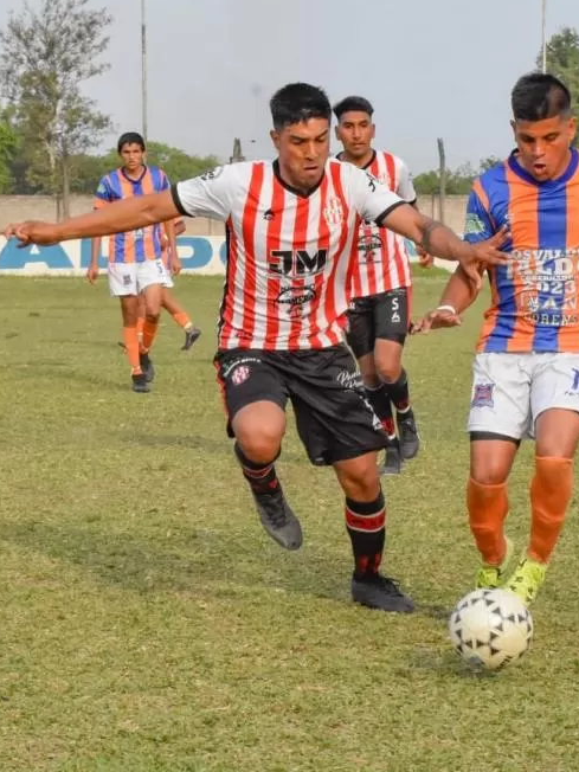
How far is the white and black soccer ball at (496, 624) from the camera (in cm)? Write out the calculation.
Opposite edges: (448, 629), (533, 629)
Real span ≈ 27.7 cm
Span in pixels = 533 - 448 = 85 px
Focal length ≈ 1550 px
Depth = focal length × real span / span in pixels = 1550 × 27.7 / 85 = 505.1 cm
